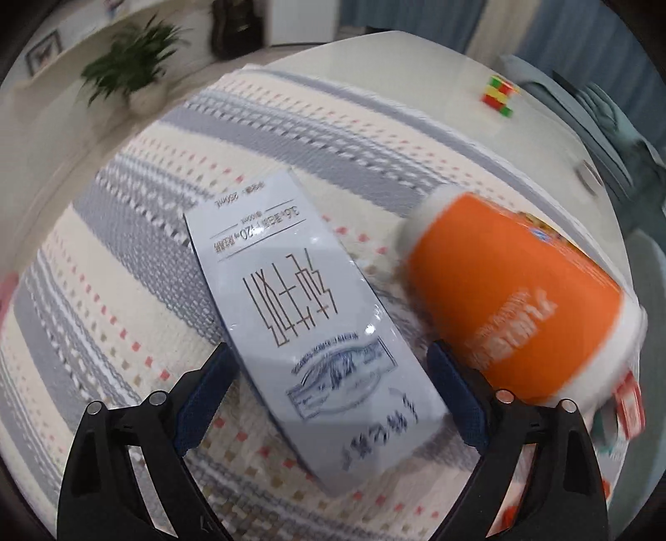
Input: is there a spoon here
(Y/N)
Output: N
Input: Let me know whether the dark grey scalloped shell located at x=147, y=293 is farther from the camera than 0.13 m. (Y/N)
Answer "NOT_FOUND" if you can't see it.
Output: NOT_FOUND
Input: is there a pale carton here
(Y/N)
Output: Y
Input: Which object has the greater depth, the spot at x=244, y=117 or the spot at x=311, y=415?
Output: The spot at x=244, y=117
